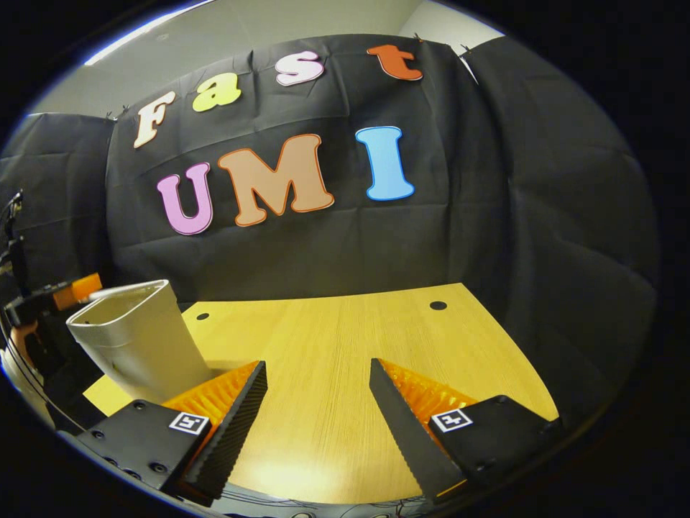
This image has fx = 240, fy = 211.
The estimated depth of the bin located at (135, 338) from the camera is 225 millimetres.
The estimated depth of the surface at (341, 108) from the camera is 650 millimetres.
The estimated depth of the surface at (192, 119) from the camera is 649 millimetres.
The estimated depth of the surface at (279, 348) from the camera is 545 millimetres.
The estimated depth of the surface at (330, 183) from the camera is 724 millimetres.
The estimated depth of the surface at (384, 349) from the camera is 508 millimetres.
